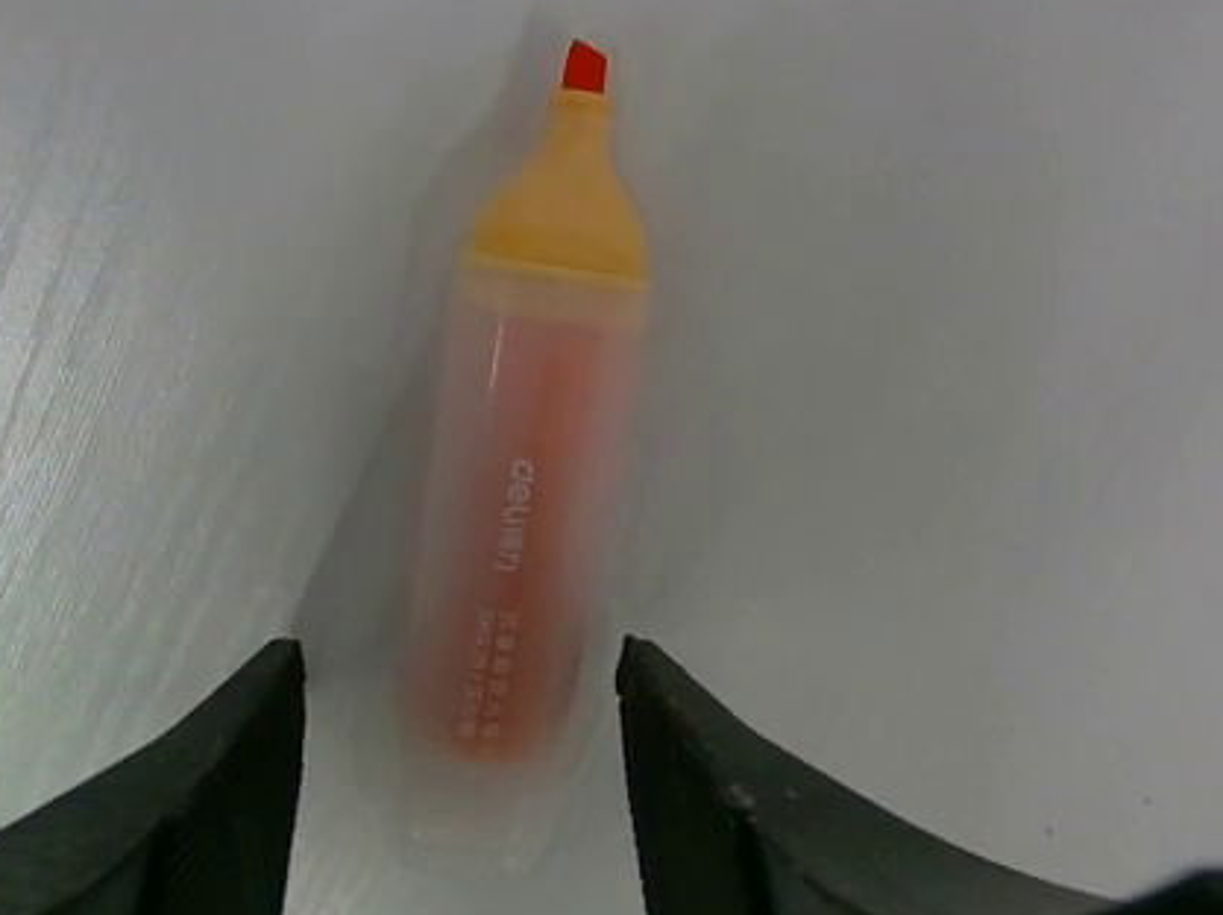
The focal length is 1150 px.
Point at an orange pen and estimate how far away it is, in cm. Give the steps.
Location: (549, 285)
Opposite edges: (481, 765), (584, 45)
Span in pixels = √((584 − 481)² + (765 − 45)²) = 727 px
Actual span ≈ 9.0 cm
Depth = focal length × actual span / span in pixels = 1150 × 9.0 / 727 = 14.2 cm
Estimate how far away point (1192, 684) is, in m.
0.172
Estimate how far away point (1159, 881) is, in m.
0.179
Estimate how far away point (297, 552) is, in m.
0.149
